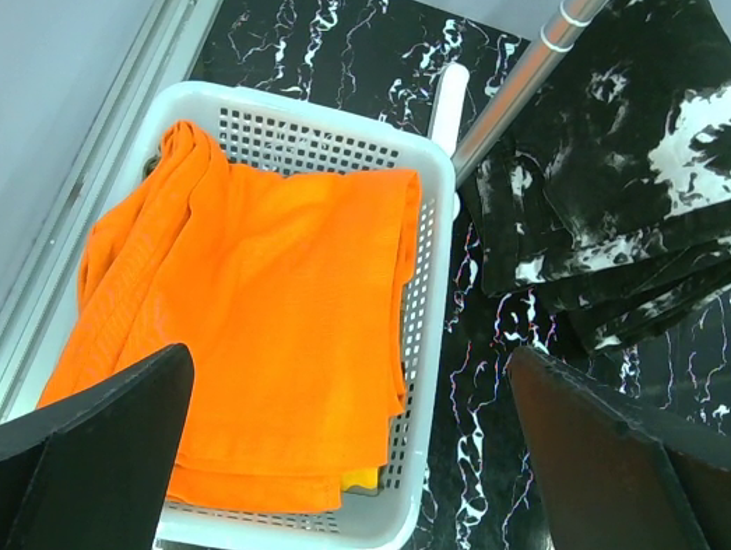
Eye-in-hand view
Checking the spot at <69, 140> against the spot at <143, 129>, the one with less depth is the spot at <143, 129>.
Between the spot at <0, 375> and the spot at <590, 536>, the object deeper in the scene is the spot at <0, 375>.
The estimated depth of the white basket at pixel <433, 293> from the camera is 0.437 meters.
